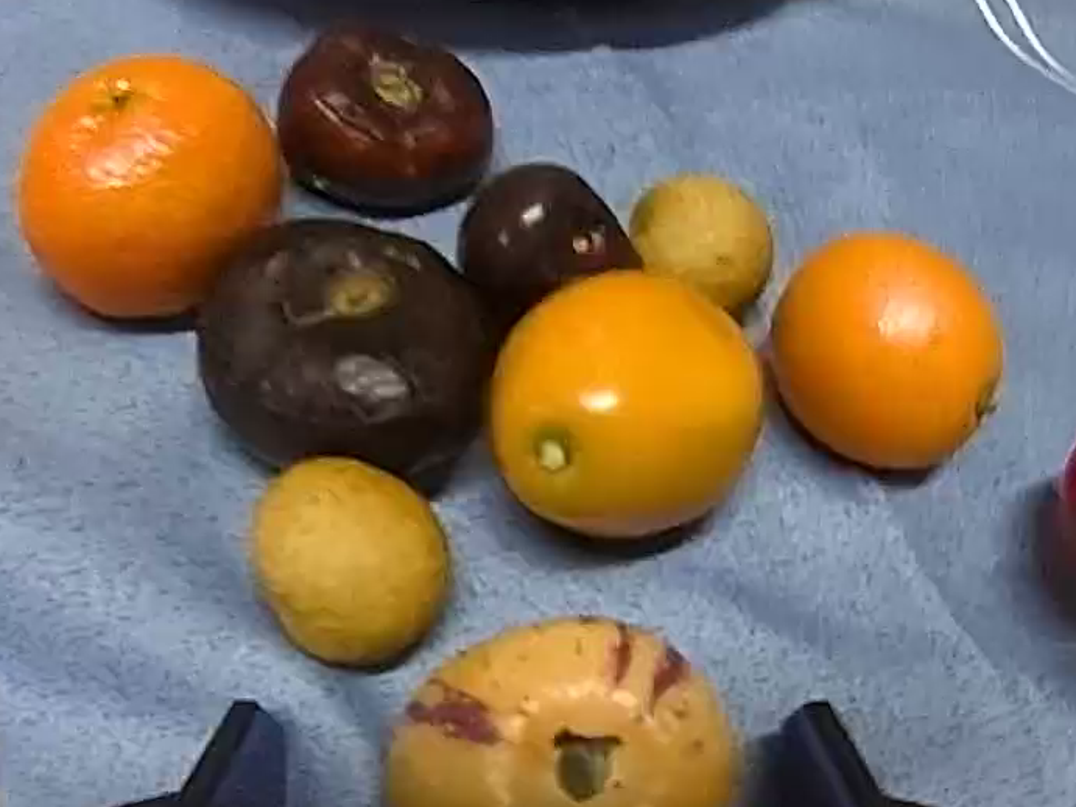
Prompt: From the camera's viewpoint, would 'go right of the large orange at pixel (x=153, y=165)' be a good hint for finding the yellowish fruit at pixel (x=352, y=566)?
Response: Yes

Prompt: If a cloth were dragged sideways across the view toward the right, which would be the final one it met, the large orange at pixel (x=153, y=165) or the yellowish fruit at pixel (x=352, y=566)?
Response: The yellowish fruit

